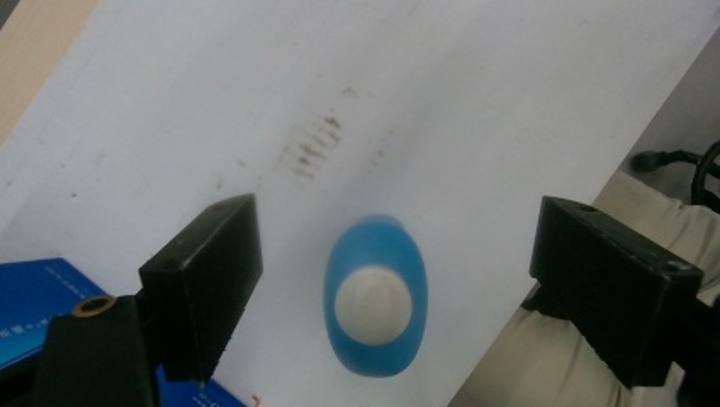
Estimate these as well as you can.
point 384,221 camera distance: 332 millimeters
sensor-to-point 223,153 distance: 353 millimeters
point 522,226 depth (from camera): 335 millimeters
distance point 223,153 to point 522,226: 288 millimeters
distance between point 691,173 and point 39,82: 1237 millimeters
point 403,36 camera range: 345 millimeters
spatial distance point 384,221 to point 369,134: 82 millimeters
